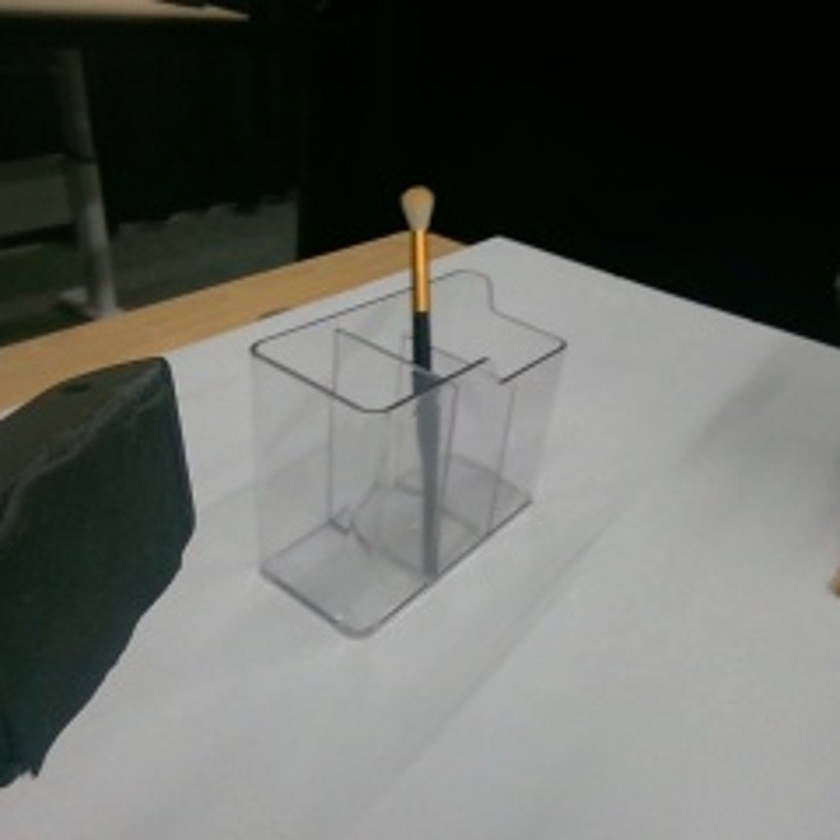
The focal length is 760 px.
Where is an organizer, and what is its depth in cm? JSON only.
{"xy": [400, 456], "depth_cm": 25.7}
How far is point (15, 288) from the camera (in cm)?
194.7
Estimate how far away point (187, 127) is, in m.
2.45
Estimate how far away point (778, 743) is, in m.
0.28
